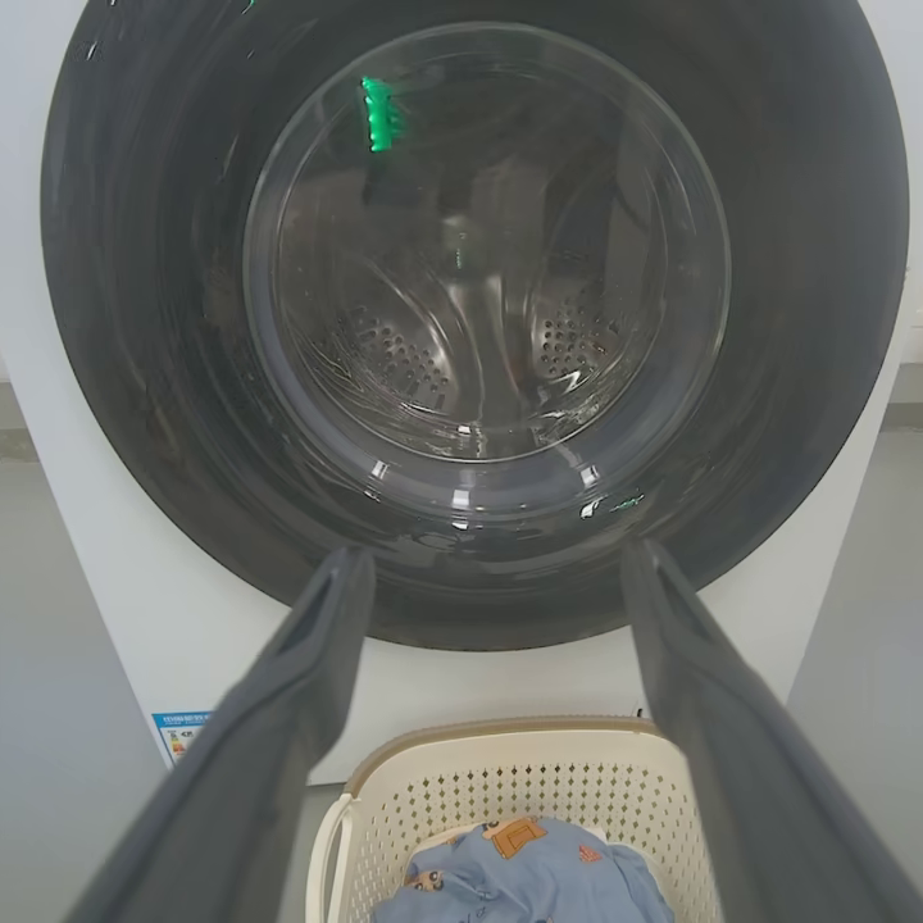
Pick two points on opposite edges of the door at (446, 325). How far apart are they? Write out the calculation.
True span ≈ 46.3 cm
Edges: (59, 325), (892, 325)
Span in pixels = 892 − 59 = 833 px
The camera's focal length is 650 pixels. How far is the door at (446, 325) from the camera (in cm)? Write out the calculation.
Distance from the camera = focal length × true span ÷ span in pixels = 650 × 46.3 ÷ 833 = 36.1 cm
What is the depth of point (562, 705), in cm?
55.9
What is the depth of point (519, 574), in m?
0.45
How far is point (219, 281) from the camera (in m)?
0.36
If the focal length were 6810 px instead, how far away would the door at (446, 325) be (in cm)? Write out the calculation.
Distance from the camera = focal length × true span ÷ span in pixels = 6810 × 46.3 ÷ 833 = 378.5 cm
